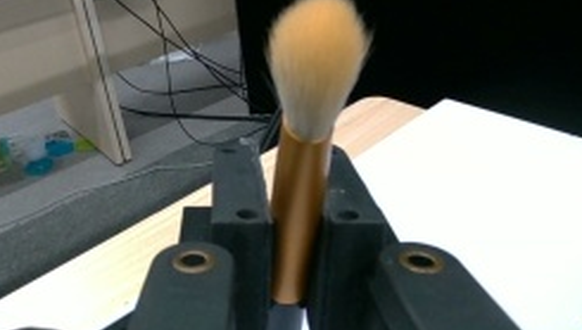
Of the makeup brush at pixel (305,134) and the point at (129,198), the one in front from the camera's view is the makeup brush at pixel (305,134).
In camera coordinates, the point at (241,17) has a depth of 1.389 m.
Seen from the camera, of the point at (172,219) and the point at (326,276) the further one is the point at (172,219).
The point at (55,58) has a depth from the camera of 1.456 m.
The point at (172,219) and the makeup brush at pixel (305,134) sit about 0.403 m from each other.
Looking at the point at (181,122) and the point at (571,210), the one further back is the point at (181,122).
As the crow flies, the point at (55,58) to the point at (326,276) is 1.582 m.
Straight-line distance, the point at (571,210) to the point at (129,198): 1.405 m.
